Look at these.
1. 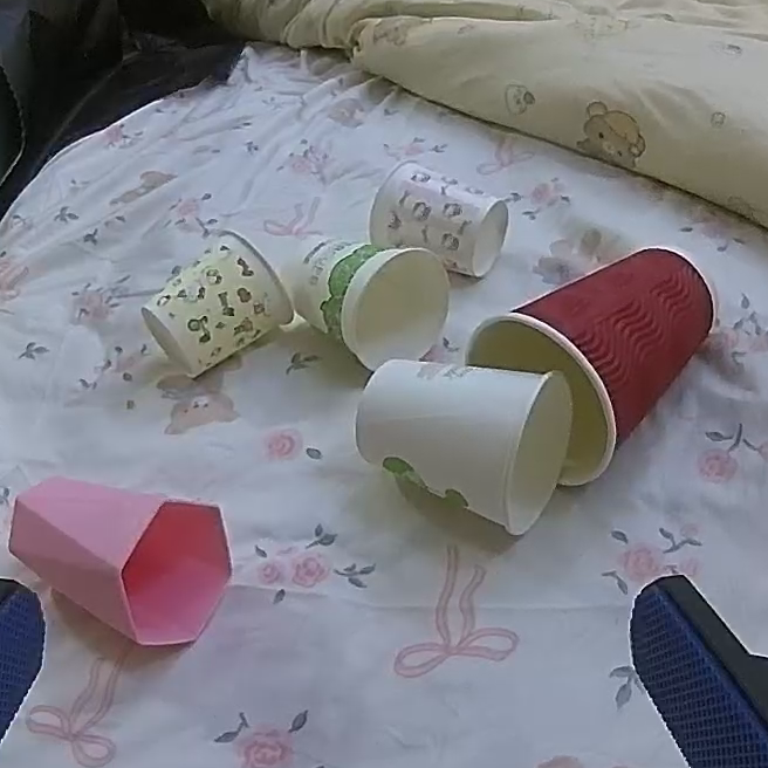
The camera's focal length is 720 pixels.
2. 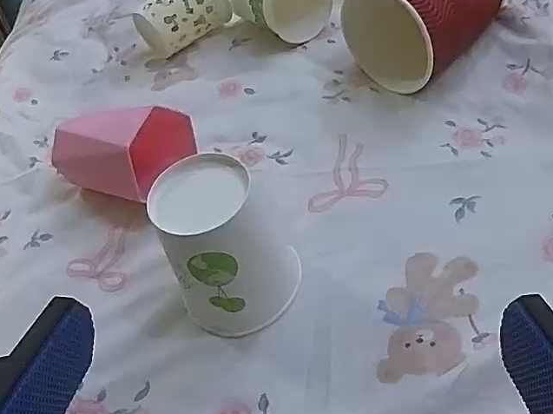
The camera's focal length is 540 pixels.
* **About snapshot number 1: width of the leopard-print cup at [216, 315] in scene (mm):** 78
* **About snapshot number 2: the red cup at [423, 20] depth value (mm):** 342
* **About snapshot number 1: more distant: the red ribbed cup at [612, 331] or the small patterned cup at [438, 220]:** small patterned cup
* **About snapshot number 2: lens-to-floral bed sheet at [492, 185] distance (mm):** 315
